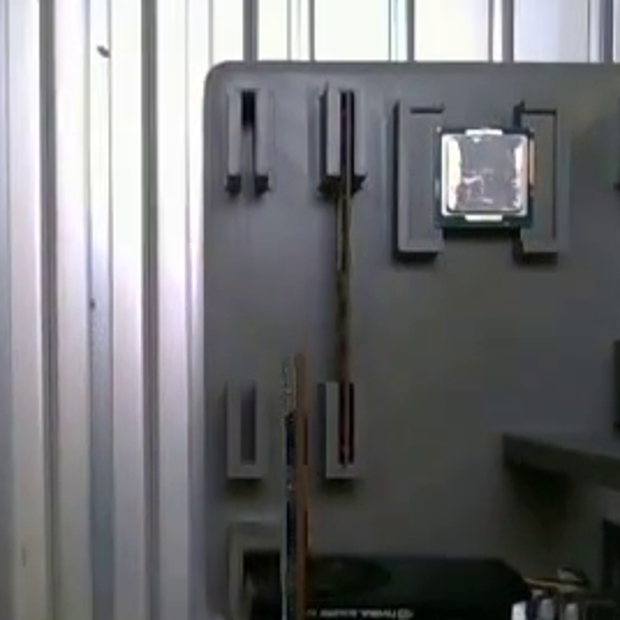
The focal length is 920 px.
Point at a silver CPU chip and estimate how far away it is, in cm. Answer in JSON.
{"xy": [484, 183], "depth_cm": 33.7}
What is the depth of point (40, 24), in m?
0.351
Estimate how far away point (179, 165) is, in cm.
35.5
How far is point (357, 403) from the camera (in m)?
0.353
